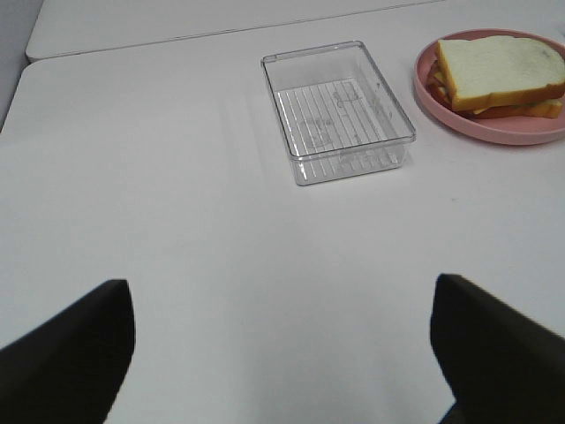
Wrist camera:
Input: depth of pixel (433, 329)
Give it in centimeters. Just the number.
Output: 12.1
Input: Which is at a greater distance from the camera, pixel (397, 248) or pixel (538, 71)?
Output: pixel (538, 71)
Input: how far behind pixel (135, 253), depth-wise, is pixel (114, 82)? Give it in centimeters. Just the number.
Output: 18.6
